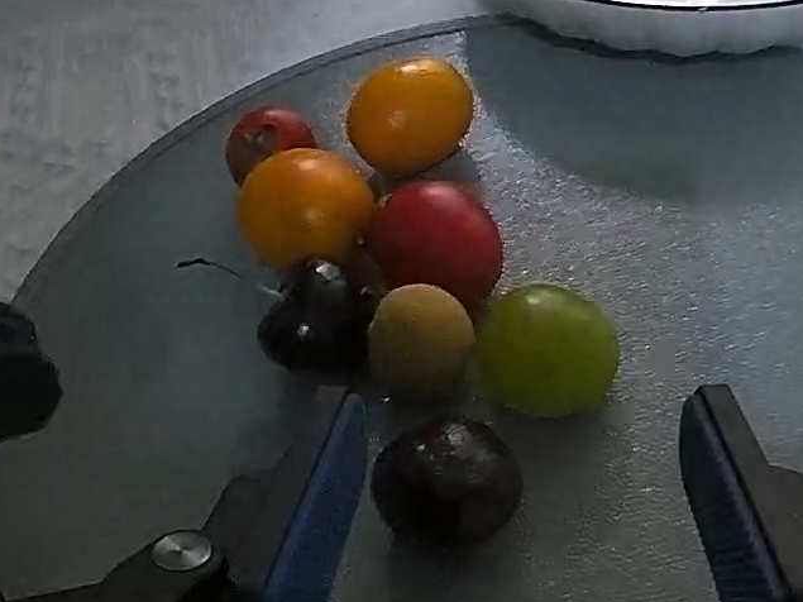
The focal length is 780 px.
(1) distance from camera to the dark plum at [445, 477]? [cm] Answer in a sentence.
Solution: In this image, the depth of the dark plum at [445, 477] is roughly 13.7 cm.
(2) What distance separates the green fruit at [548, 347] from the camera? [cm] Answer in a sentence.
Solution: In camera coordinates, the green fruit at [548, 347] has a depth of 15.6 cm.
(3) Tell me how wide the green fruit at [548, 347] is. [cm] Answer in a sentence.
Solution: The physical width of the green fruit at [548, 347] comes out to 3.0 cm.
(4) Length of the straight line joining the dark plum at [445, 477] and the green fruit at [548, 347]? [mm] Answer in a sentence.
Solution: Between the dark plum at [445, 477] and the green fruit at [548, 347], the distance is 35 mm.
